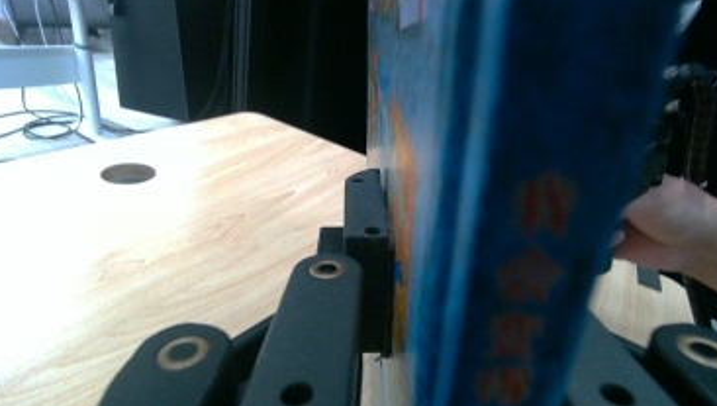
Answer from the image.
more remote of the surface at (226,91) and the book at (504,173) - The surface at (226,91)
more remote of the surface at (89,157) and the surface at (14,218) - The surface at (89,157)
more remote of the surface at (629,303) and the surface at (98,146) - The surface at (98,146)
